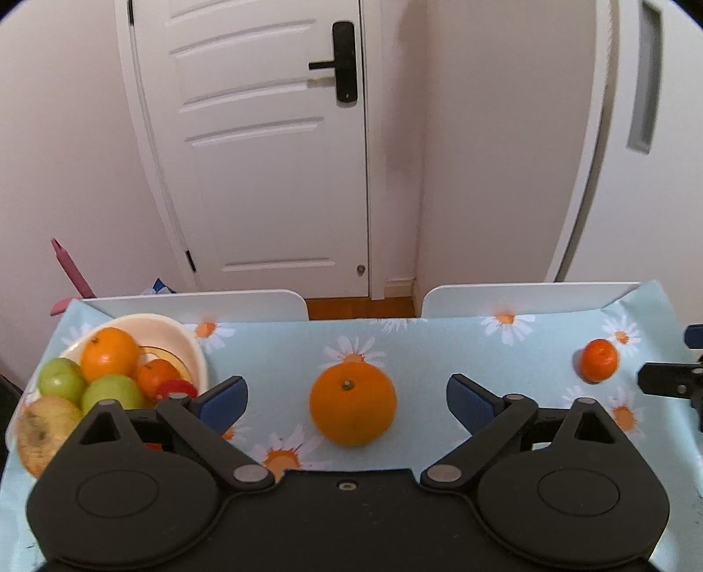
Could you tell me the width of the large round orange at 353,404?
(a) 0.8 inches
(b) 1.6 inches
(c) 2.3 inches
(d) 1.1 inches
-> (c) 2.3 inches
which is nearer, the large round orange at 353,404 or the daisy-print blue tablecloth at 440,352
(a) the large round orange
(b) the daisy-print blue tablecloth
-> (a) the large round orange
Give the 3D distance separating the large round orange at 353,404 and the daisy-print blue tablecloth at 440,352.
(a) 2.3 inches
(b) 14.7 inches
(c) 4.3 inches
(d) 7.9 inches
-> (c) 4.3 inches
